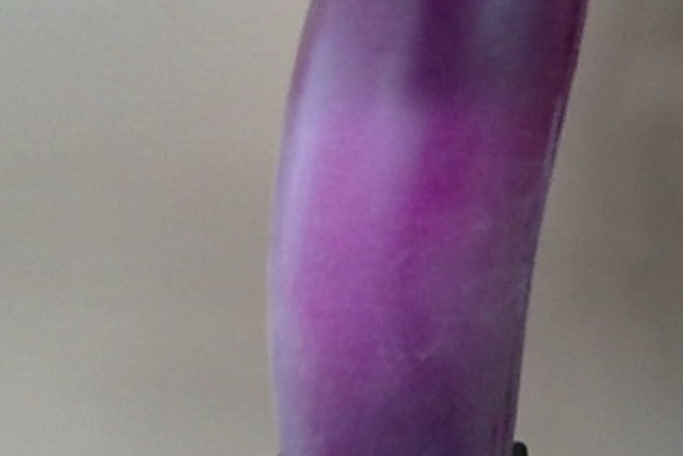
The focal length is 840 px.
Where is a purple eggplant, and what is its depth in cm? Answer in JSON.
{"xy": [437, 57], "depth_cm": 9.5}
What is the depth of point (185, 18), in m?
0.272
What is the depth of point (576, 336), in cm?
27.1
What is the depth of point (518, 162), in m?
0.102
